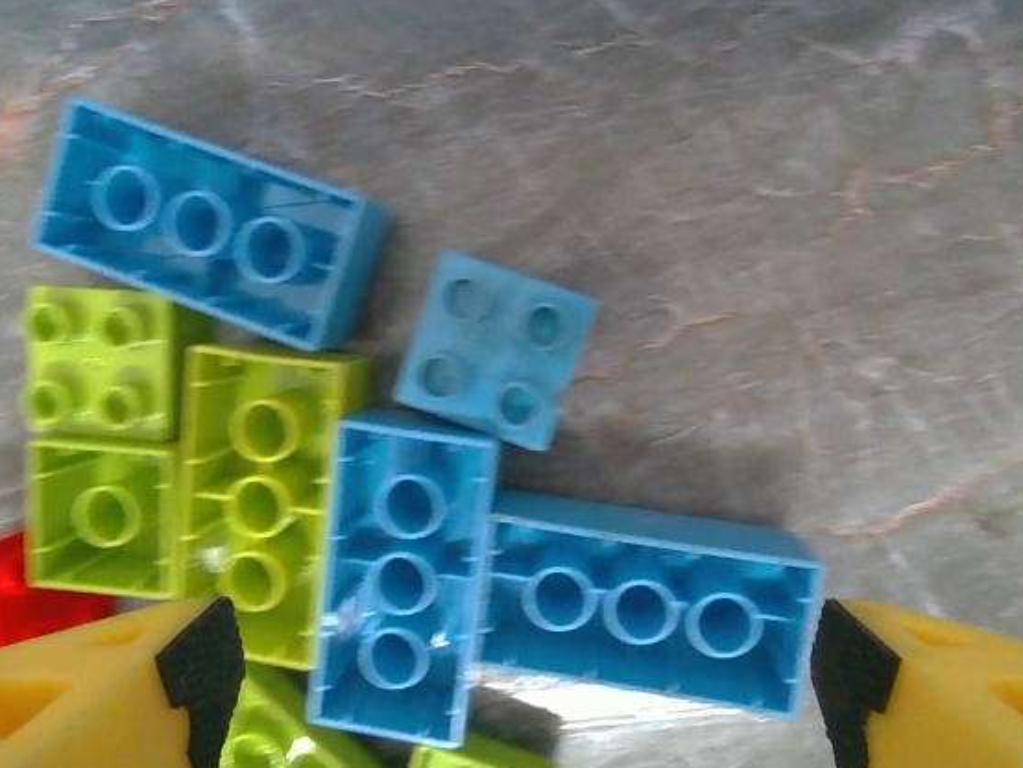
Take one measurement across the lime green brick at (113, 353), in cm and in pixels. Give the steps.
True size ≈ 3.0 cm
Edges: (107, 437), (119, 291)
Apparent size = √((119 - 107)² + (437 - 291)²) = 146 px
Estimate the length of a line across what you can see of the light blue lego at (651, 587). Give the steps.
True size ≈ 3.4 cm
Edges: (633, 688), (665, 514)
Apparent size = √((665 - 633)² + (688 - 514)²) = 177 px
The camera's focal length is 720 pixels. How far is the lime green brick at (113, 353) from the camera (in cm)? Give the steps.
Depth = focal length · true size / apparent size = 720 · 3.0 / 146 = 14.8 cm
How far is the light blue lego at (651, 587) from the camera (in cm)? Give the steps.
Depth = focal length · true size / apparent size = 720 · 3.4 / 177 = 13.8 cm
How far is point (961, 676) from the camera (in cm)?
6.9
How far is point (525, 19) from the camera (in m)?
0.15
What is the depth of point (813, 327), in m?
0.15
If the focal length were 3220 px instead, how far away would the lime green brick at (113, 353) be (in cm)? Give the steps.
Depth = focal length · true size / apparent size = 3220 · 3.0 / 146 = 66.2 cm
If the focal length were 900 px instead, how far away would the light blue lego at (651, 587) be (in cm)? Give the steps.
Depth = focal length · true size / apparent size = 900 · 3.4 / 177 = 17.3 cm
